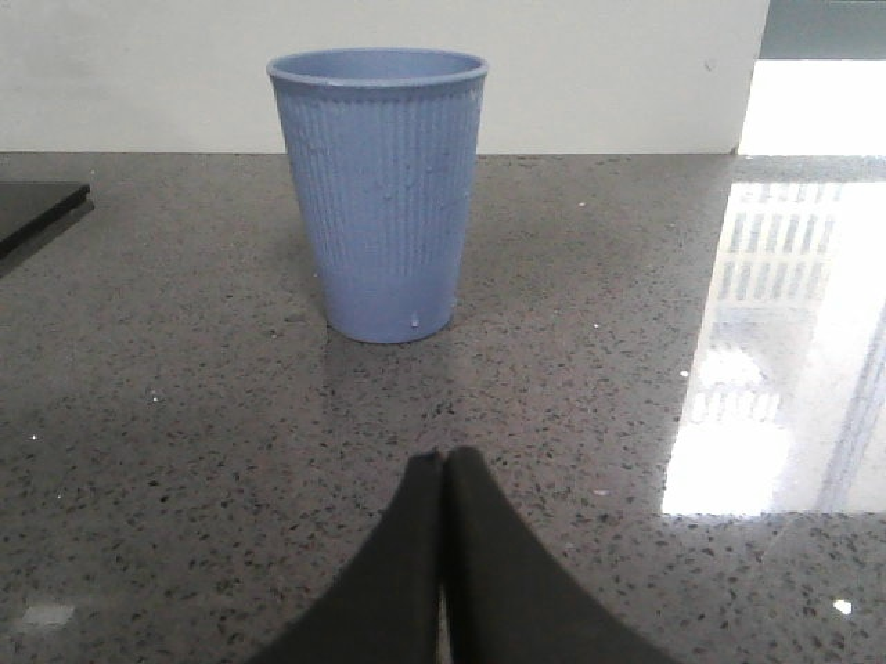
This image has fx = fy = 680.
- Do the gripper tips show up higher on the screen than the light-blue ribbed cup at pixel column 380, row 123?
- no
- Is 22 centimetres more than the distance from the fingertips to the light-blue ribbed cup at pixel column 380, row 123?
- yes
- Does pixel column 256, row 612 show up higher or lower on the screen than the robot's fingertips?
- lower
